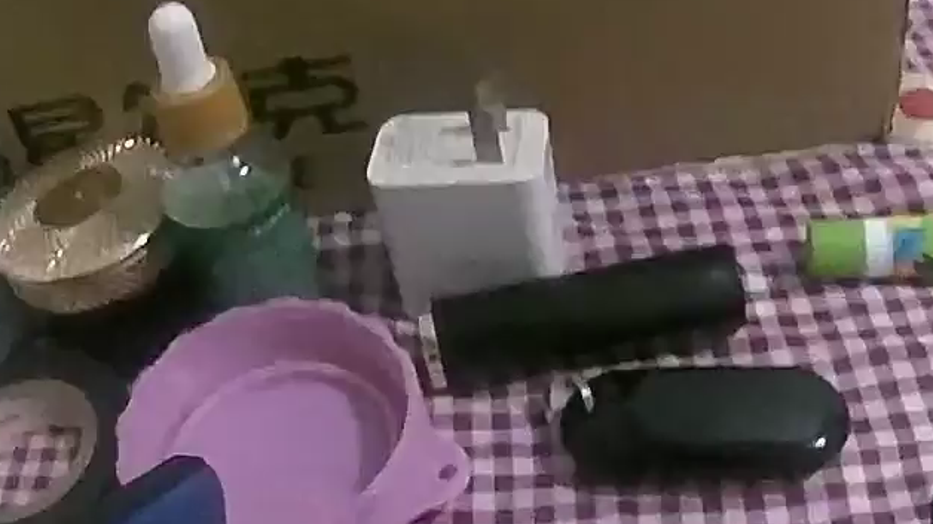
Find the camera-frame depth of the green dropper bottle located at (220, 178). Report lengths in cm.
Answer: about 32.8 centimeters
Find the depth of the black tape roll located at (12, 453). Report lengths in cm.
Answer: about 33.4 centimeters
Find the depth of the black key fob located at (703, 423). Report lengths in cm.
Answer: about 29.7 centimeters
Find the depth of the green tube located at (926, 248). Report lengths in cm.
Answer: about 32.7 centimeters
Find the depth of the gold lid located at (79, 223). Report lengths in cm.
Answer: about 34.5 centimeters
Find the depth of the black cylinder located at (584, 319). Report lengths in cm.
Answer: about 33.1 centimeters
